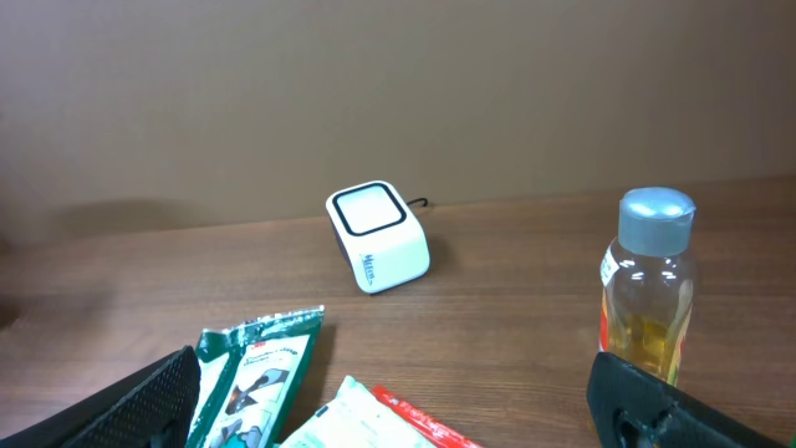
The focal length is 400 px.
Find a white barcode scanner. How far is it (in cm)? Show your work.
Location: (377, 237)
Opposite edges: (341, 248), (418, 221)
Size in the image = √((418 − 341)² + (248 − 221)²) = 82 px
Physical size ≈ 9.2 cm
Distance = focal length × physical size / size in the image = 400 × 9.2 / 82 = 44.9 cm
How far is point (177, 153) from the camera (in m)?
0.68
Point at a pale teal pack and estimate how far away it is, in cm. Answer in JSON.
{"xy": [358, 421], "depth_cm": 27.4}
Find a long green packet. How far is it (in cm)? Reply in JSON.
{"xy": [255, 372], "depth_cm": 33.1}
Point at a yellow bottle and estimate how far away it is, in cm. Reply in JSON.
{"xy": [647, 293], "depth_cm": 20.4}
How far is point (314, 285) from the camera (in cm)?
48.9
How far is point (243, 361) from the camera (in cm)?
35.6
